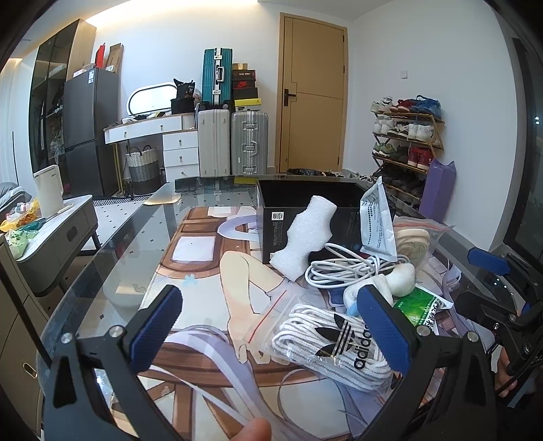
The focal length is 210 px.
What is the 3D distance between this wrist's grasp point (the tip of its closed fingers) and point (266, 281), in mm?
98

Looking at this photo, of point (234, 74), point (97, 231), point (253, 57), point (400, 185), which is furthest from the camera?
point (253, 57)

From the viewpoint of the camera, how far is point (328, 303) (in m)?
0.196

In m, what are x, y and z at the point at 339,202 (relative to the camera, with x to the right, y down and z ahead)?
(0.121, -0.041, 0.350)

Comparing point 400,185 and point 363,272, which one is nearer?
point 363,272

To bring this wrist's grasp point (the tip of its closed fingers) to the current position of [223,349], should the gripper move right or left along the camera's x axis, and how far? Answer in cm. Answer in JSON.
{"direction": "left", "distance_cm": 3.8}

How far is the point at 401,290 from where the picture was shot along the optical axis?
0.177 meters

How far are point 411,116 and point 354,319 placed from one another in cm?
173.6

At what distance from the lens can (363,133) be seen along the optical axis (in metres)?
2.123

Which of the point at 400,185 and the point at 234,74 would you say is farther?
the point at 234,74

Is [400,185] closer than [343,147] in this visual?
Yes

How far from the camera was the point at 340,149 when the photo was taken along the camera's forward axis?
8.389ft

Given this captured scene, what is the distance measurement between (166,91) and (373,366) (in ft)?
8.190

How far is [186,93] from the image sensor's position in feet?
4.963

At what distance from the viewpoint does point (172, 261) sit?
244mm

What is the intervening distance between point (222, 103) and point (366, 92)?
1.629 metres

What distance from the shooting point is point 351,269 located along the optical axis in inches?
7.62

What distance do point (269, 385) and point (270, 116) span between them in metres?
2.472

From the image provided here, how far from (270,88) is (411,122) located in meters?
1.557

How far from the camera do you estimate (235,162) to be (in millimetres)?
1883

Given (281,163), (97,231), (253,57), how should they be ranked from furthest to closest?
(281,163), (253,57), (97,231)

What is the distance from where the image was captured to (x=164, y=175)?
1890 millimetres

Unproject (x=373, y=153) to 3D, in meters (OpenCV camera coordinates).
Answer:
(0.945, -0.660, 1.662)

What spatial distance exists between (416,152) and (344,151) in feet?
4.603

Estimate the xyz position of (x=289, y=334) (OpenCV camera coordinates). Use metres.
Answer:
(0.014, 0.080, 0.139)

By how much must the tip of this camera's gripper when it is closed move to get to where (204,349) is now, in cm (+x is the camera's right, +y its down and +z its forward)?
(-5.4, 6.6, 1.2)

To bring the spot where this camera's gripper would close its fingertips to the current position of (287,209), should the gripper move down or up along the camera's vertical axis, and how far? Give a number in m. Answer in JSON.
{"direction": "up", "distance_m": 0.052}
